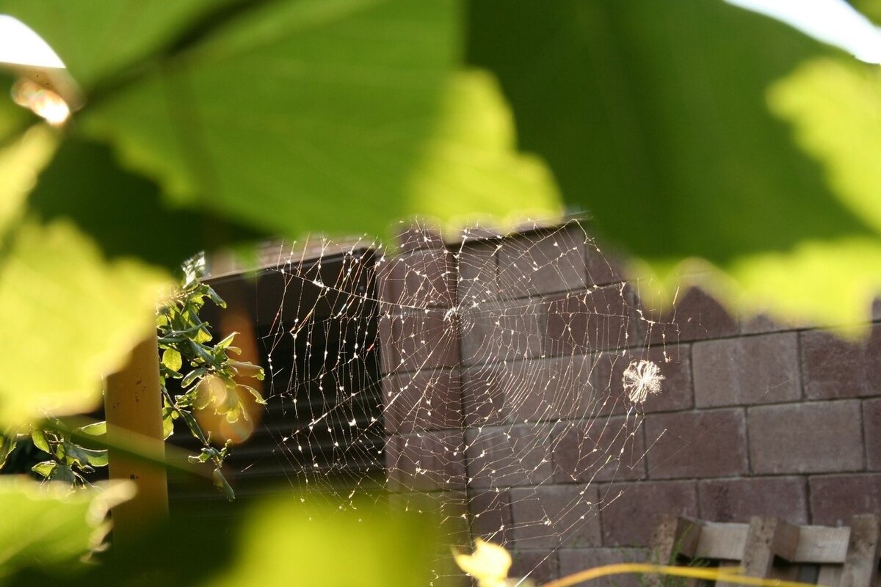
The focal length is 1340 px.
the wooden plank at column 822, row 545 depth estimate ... 4.37 m
